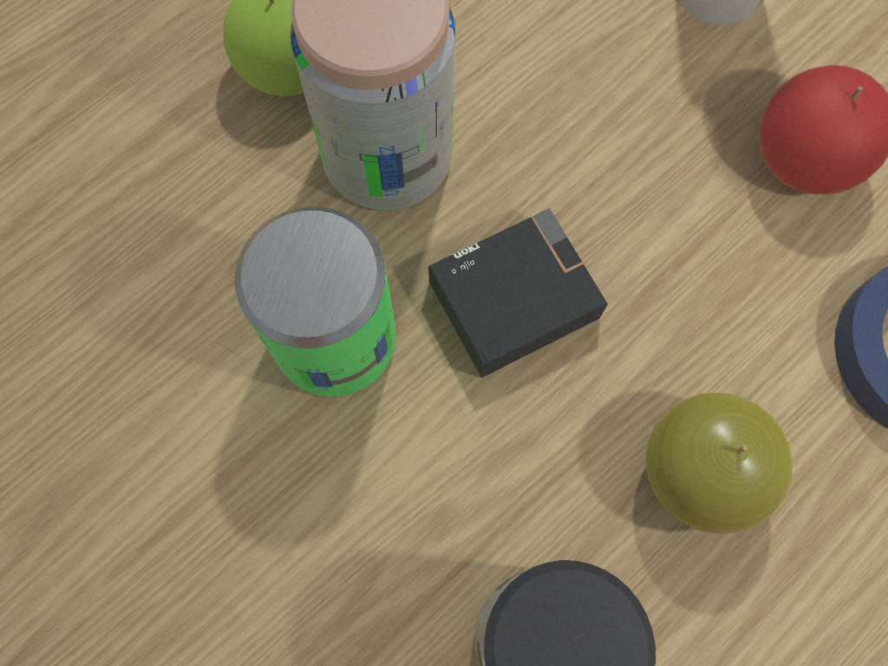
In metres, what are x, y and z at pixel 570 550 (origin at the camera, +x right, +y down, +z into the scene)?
(0.071, 0.122, 0.488)

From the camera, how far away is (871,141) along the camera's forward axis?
49.6 centimetres

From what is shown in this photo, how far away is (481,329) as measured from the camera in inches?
19.58

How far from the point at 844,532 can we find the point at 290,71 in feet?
1.390

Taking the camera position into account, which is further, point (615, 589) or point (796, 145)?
point (796, 145)

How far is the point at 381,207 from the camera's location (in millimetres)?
541

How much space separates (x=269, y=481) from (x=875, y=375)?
1.157 ft

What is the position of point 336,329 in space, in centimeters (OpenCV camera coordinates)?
(-5.1, -0.2, 41.1)

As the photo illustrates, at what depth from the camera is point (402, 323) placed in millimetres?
528

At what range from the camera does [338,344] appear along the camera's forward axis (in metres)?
0.418

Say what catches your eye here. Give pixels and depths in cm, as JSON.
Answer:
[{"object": "jar", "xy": [379, 94], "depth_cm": 42.7}, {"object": "can", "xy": [318, 299], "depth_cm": 41.6}]

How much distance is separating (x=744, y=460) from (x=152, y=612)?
32.7cm

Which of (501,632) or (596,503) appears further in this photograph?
(596,503)

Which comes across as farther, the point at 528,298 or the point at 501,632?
the point at 528,298

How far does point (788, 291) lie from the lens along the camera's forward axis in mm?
535

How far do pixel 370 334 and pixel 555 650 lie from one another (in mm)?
173

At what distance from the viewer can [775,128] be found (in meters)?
0.515

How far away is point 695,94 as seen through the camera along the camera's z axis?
577 mm
